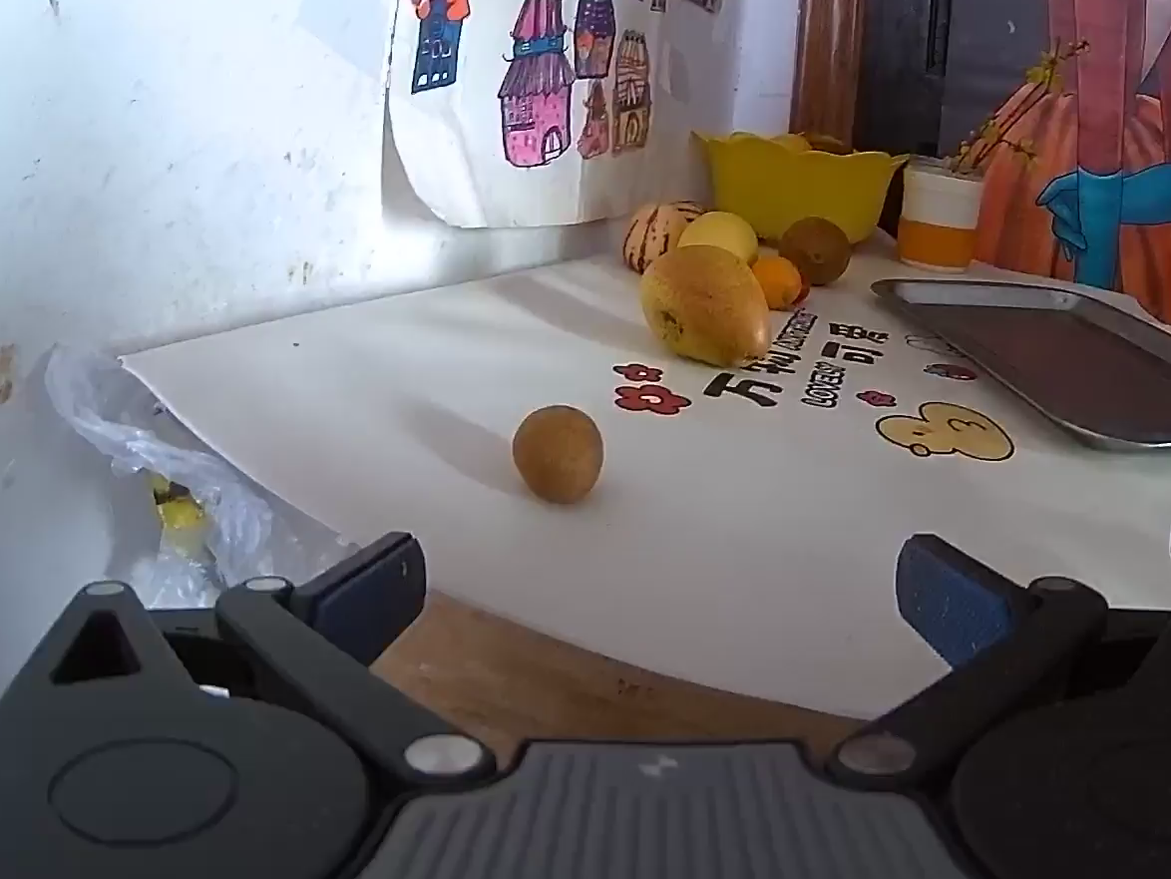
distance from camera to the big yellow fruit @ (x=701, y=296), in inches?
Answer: 13.2 inches, roughly.
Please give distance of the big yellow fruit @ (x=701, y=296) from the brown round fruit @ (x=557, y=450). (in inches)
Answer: ~5.8 inches
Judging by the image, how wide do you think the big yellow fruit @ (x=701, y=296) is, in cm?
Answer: Probably around 5.8 centimetres.
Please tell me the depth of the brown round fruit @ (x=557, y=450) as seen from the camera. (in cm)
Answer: Approximately 20.6 centimetres.
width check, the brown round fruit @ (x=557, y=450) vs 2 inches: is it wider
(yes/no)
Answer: No.
